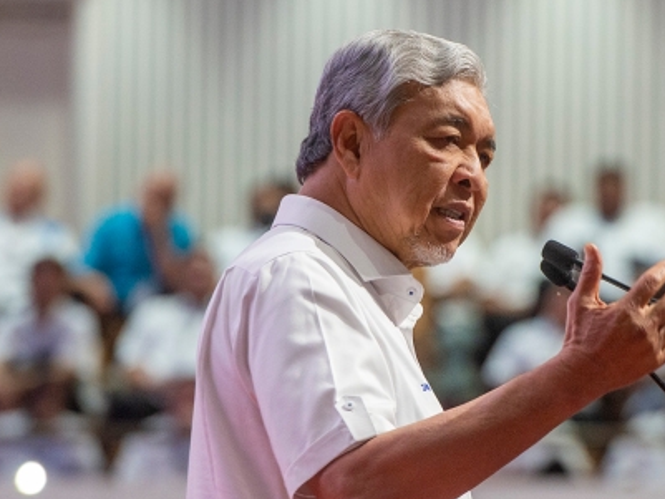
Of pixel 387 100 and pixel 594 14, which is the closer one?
pixel 387 100

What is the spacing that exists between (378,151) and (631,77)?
47.8 feet

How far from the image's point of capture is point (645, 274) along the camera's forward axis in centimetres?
282

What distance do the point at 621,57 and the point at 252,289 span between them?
14791 mm

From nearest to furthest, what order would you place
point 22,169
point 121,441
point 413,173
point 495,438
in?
point 495,438 → point 413,173 → point 121,441 → point 22,169

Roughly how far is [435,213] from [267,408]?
1.33 feet

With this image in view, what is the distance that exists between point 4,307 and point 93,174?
134 inches

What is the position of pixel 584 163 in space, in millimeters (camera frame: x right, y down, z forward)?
(1325, -454, 17710)

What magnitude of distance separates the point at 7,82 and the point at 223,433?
593 inches

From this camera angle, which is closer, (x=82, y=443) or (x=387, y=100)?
(x=387, y=100)

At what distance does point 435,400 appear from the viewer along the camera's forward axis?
10.9 ft

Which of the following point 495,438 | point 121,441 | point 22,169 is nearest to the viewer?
point 495,438

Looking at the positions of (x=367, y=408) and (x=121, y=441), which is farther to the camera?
(x=121, y=441)

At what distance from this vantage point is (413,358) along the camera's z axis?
3.33 m

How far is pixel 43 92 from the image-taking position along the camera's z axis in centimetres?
1808

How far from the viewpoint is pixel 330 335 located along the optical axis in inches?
118

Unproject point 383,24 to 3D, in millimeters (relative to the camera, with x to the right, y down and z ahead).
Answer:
(278, -1221, 18259)

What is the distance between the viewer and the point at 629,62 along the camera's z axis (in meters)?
17.8

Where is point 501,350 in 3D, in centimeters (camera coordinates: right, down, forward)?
(63, 38, 1262)

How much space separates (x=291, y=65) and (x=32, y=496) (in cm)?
693

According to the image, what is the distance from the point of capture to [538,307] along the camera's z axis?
12958 millimetres

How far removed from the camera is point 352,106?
10.9 ft

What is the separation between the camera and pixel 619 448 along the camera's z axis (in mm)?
11017
